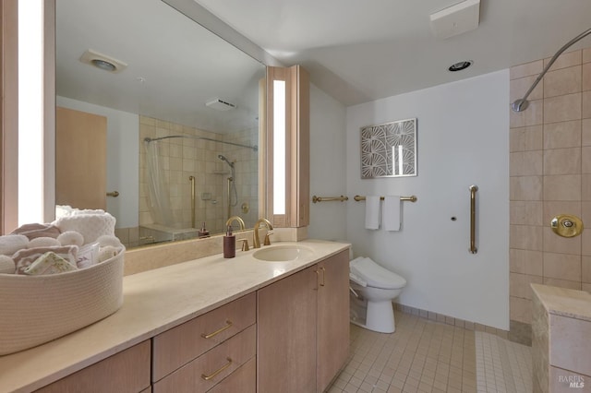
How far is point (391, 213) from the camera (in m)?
2.395
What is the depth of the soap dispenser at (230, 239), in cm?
135.4
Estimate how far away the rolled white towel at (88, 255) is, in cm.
65.8
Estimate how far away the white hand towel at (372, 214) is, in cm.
249.4
